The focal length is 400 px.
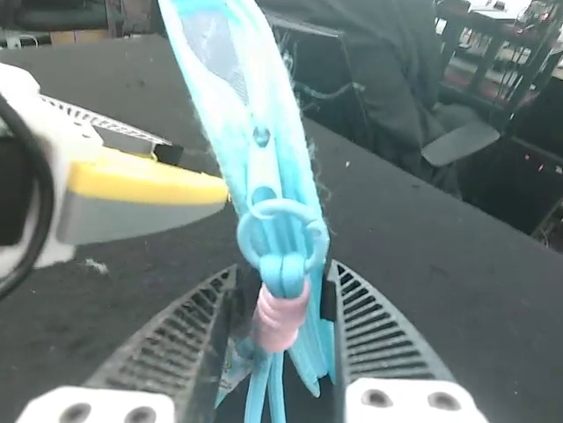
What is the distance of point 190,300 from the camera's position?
0.349 feet

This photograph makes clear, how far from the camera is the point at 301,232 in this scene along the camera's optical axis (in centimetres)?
12.2

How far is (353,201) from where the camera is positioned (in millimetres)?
394

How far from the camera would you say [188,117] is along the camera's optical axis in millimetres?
460

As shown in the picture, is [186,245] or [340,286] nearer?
[340,286]

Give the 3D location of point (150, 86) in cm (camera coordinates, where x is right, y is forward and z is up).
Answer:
(-15.7, 50.1, 15.1)

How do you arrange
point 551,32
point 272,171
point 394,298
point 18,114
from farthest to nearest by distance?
point 551,32 → point 394,298 → point 272,171 → point 18,114

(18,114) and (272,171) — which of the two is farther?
(272,171)

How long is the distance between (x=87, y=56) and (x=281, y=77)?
0.510 meters

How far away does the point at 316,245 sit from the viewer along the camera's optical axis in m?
0.120

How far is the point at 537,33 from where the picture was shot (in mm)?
1060

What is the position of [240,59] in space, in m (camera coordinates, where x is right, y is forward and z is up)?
(-0.011, 0.124, 0.046)

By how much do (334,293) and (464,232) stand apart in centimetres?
31.9

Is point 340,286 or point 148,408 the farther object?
point 340,286

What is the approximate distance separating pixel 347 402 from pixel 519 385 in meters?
0.261

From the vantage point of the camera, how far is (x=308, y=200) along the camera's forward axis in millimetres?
124

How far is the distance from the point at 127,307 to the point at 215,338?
0.617 ft

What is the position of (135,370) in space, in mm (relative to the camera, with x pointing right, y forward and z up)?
(-28, 80, -33)

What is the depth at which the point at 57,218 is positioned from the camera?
0.348ft

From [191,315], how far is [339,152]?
382mm

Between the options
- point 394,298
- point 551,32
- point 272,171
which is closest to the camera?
point 272,171

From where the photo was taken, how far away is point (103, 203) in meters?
0.110
